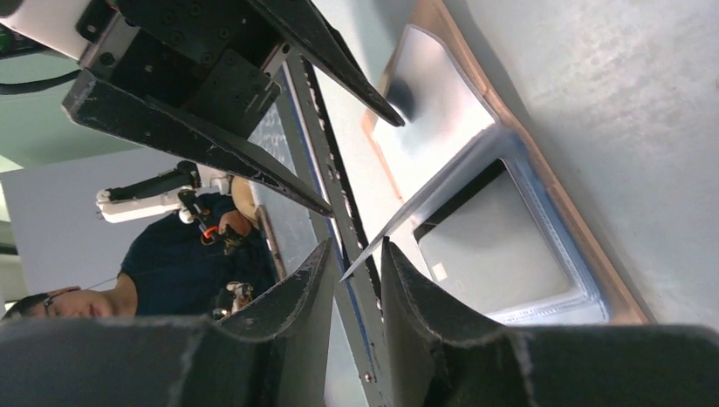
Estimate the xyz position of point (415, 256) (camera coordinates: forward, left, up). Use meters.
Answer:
(0.241, -0.036, -0.034)

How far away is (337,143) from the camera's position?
316 mm

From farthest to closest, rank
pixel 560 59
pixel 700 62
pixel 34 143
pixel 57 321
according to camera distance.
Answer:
pixel 34 143 > pixel 560 59 > pixel 700 62 > pixel 57 321

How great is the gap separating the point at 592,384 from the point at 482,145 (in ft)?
0.438

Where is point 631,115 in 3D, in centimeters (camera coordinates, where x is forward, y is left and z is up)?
(10.6, -7.7, 2.5)

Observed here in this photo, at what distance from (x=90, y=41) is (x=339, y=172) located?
20.1 centimetres

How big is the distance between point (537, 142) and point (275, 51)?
0.474 feet

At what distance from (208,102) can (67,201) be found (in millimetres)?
2088

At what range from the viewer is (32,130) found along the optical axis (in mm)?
1583

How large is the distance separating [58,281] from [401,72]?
83.22 inches

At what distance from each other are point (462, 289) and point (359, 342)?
0.221 m

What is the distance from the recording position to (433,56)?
6.95 inches

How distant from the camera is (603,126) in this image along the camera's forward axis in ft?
0.372

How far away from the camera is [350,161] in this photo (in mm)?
299

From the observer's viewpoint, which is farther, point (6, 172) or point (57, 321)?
point (6, 172)

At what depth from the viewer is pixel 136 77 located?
0.169 metres

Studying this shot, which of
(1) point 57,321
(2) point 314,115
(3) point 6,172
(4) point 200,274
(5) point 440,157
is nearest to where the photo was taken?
(1) point 57,321

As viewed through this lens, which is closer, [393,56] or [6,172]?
[393,56]

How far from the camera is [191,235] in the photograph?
3.763 ft

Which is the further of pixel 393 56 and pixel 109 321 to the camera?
pixel 393 56

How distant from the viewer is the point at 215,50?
180 millimetres

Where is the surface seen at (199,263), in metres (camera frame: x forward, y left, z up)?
(1.103, 0.471, -0.177)

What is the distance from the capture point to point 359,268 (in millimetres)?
337
